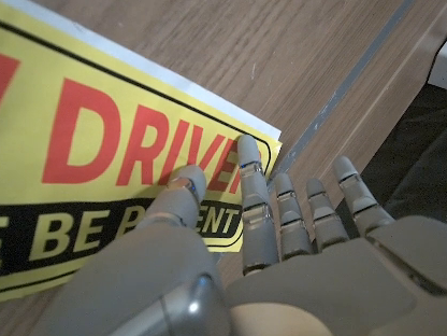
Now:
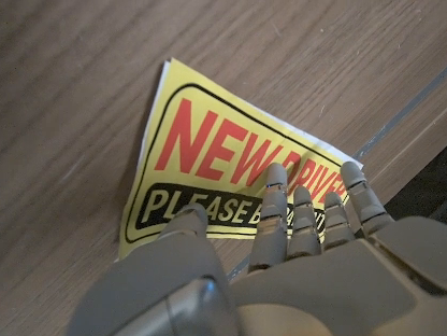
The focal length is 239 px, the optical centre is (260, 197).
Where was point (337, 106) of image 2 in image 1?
[272, 61]
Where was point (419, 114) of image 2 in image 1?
[370, 77]
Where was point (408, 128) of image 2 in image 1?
[361, 94]
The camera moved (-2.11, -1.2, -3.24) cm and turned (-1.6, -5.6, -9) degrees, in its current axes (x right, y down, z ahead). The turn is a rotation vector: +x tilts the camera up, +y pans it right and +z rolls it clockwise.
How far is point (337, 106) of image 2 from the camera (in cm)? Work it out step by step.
Match in image 1: (272, 61)
Lens distortion: small, but non-square pixels can throw off triangulation
Depth ≈ 15.3 cm
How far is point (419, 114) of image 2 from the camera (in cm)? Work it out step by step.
Match in image 1: (370, 77)
Lens distortion: small, but non-square pixels can throw off triangulation
Depth ≈ 23.4 cm
